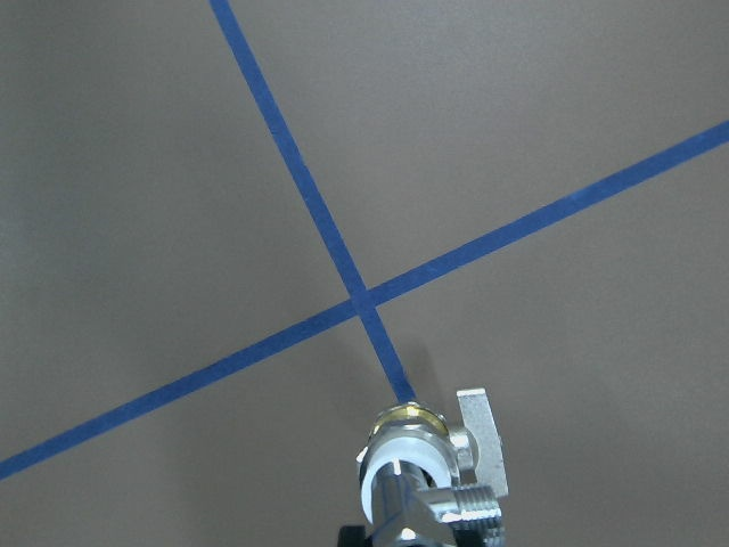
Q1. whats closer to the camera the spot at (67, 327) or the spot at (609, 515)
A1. The spot at (609, 515)

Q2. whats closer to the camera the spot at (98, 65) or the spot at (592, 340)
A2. The spot at (592, 340)

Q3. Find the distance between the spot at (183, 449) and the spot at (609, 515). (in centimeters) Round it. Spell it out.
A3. Twenty-three centimetres

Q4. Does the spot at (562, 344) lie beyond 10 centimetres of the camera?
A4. Yes

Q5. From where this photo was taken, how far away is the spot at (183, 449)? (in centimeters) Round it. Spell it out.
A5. Thirty centimetres

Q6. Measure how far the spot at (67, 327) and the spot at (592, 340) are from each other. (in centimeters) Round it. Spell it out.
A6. Thirty centimetres

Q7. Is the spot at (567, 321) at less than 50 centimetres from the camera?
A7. Yes

